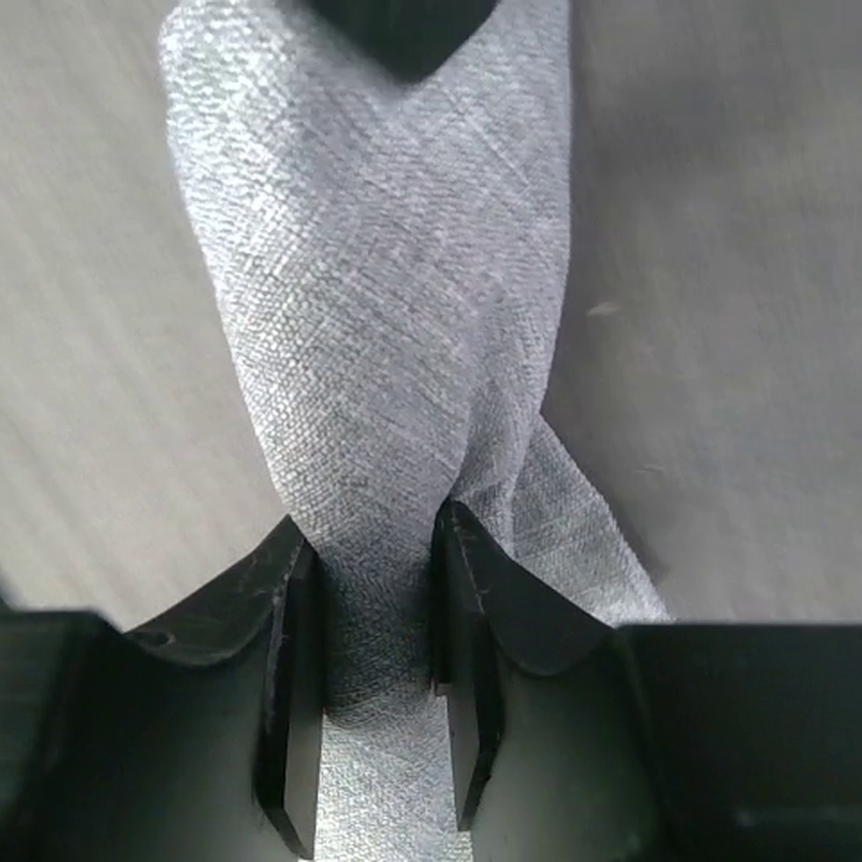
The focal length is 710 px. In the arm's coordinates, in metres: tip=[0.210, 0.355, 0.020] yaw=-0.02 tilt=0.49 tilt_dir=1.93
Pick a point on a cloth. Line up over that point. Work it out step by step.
Cloth: at (379, 219)
Spot straight below the gripper: (386, 515)
Offset right in the picture ≈ 0.006 m
Offset up in the picture ≈ 0.065 m
Picture right, in the arm's axes = (cos(yaw), sin(yaw)) = (cos(-0.02), sin(-0.02)) = (1.000, -0.020)
Picture up, in the arm's axes = (-sin(yaw), cos(yaw)) = (0.020, 1.000)
Move = offset right × picture right + offset up × picture up = 0.006 × (1.000, -0.020) + 0.065 × (0.020, 1.000) = (0.007, 0.065) m
Target = tip + move = (0.210, 0.355) + (0.007, 0.065) = (0.217, 0.420) m
Distance to move = √(0.007² + 0.065²) = 0.065 m
Lined up before the move (within 0.02 m)? 0.065 ≥ 0.02, so no
